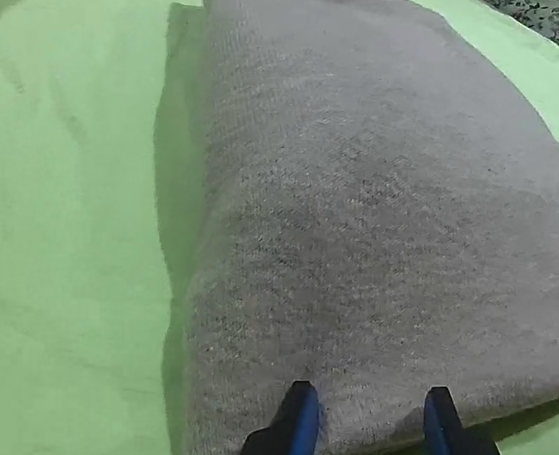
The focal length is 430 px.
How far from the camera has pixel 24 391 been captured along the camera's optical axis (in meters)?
0.121

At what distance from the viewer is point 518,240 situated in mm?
159

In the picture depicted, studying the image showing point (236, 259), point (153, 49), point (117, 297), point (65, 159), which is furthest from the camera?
point (153, 49)

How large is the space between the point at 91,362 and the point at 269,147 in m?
0.095

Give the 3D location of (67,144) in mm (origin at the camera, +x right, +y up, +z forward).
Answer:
(-110, 44, 200)

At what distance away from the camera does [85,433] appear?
117mm

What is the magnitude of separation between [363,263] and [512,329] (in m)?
0.066

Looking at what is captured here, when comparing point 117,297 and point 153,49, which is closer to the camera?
point 117,297

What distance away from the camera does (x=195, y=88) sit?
0.820ft

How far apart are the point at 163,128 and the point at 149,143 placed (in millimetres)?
15

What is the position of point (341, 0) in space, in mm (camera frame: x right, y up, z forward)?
(37, 168, 285)

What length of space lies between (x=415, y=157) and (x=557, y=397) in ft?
0.387

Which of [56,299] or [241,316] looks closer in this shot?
[241,316]

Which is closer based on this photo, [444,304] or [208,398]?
[208,398]

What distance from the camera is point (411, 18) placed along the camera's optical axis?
0.277 m

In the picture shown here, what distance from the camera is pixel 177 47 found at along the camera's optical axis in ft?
0.921

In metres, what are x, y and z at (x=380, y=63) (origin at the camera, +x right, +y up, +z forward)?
(0.045, 0.081, 0.196)

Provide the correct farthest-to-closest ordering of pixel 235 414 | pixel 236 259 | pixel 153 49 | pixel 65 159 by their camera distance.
pixel 153 49 > pixel 65 159 > pixel 236 259 > pixel 235 414

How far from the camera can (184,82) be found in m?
0.252

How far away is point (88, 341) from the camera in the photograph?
139mm

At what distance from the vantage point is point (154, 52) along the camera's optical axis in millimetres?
271

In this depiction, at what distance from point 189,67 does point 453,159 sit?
0.180m
